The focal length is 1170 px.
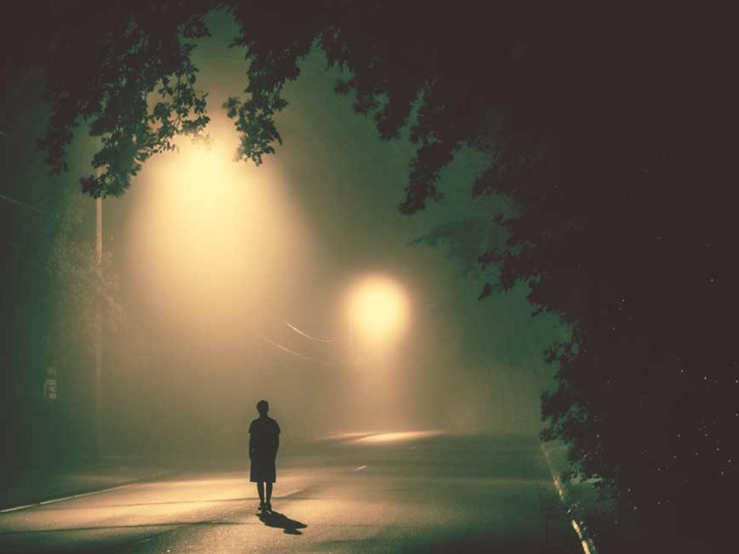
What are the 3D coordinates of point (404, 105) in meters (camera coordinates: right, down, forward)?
(0.30, -1.50, 10.27)

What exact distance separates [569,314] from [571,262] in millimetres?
3527

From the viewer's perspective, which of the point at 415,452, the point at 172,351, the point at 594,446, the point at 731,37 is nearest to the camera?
the point at 731,37

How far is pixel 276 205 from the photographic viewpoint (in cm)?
4622

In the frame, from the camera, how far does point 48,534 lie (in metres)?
15.3

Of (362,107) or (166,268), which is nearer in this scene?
(362,107)

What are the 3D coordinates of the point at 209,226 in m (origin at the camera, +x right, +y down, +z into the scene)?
(-5.74, -1.83, 42.36)

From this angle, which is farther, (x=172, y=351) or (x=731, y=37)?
(x=172, y=351)

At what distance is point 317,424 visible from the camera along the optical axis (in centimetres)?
7891

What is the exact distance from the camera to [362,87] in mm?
10809

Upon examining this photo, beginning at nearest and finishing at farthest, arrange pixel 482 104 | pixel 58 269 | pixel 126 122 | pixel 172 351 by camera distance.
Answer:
pixel 482 104
pixel 126 122
pixel 58 269
pixel 172 351

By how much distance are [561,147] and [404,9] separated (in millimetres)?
1564

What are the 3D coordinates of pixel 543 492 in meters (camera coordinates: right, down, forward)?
(3.42, 4.23, 23.01)

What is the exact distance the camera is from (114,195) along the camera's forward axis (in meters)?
12.0

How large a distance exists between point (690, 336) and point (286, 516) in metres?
10.2

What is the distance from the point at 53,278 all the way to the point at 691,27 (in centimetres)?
2527

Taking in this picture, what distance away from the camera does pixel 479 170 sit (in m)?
25.7

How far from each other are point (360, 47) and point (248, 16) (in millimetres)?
969

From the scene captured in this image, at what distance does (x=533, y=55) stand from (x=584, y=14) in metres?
0.45

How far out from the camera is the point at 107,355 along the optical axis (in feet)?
149

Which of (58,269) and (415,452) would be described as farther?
(415,452)

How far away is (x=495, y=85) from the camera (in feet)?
28.3

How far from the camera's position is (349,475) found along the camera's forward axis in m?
28.6
